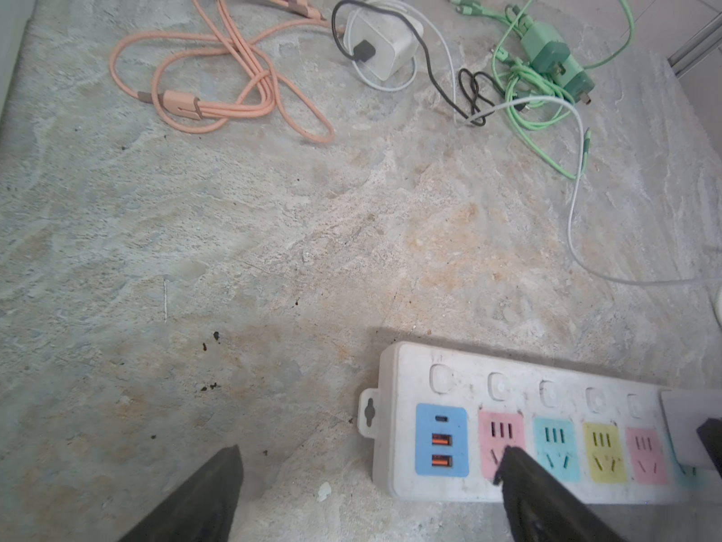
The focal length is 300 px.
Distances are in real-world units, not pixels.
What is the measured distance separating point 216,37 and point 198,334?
0.691 feet

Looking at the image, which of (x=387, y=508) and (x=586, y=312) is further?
(x=586, y=312)

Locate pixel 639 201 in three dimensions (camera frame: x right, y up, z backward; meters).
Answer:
(0.356, 0.082, -0.379)

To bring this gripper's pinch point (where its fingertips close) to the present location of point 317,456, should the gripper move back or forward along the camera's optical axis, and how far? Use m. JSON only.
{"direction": "forward", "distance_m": 0.081}

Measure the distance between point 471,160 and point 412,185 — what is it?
83mm

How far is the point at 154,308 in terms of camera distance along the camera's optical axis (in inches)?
6.96

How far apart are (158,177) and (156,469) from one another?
161 mm

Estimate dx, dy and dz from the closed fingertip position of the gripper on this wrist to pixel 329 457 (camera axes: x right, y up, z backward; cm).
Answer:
(-2.1, -4.7, -8.3)

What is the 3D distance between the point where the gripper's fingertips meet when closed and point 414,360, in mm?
93

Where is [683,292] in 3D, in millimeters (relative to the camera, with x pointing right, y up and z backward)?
(378, -24, -340)

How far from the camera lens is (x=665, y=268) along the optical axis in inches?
13.57

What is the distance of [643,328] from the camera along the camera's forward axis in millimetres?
297

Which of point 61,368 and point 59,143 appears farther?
point 59,143

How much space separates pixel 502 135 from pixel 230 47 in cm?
27.3

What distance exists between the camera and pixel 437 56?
35.3cm

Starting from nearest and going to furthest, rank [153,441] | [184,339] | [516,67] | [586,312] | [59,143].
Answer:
[153,441] < [184,339] < [59,143] < [586,312] < [516,67]

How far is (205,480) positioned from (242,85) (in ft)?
0.867

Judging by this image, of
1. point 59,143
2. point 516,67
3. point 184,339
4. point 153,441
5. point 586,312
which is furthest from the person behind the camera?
point 516,67

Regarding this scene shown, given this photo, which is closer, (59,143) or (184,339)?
(184,339)

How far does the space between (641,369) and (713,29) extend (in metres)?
0.690

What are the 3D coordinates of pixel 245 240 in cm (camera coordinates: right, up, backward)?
(-7.7, 1.9, -20.7)

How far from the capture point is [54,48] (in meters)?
0.218

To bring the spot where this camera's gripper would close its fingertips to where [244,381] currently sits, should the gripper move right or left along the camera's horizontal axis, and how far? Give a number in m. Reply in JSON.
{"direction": "left", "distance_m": 0.070}

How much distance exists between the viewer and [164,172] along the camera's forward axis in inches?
8.19

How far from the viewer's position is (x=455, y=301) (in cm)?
24.0

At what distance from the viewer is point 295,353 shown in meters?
0.190

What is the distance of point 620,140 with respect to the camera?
1.372 ft
